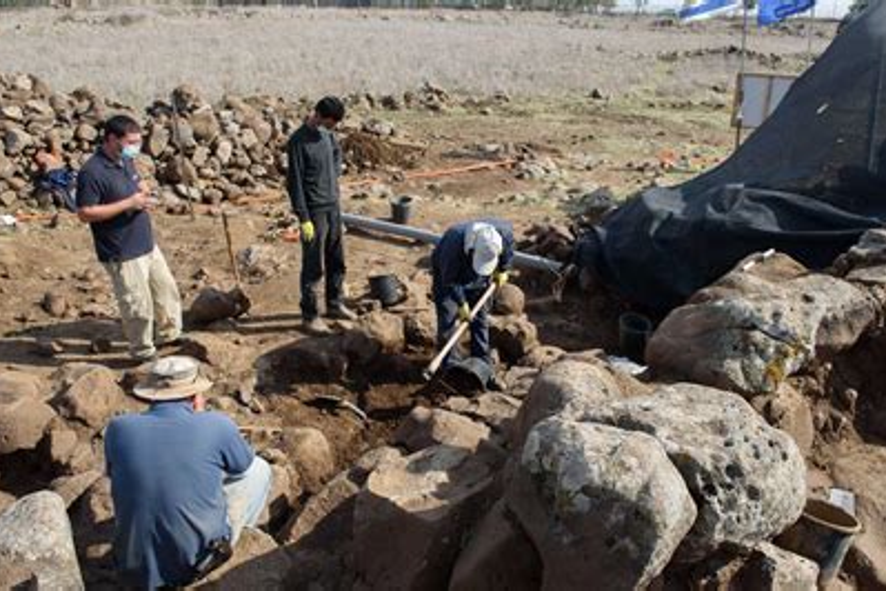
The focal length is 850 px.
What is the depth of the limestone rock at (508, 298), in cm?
743.0
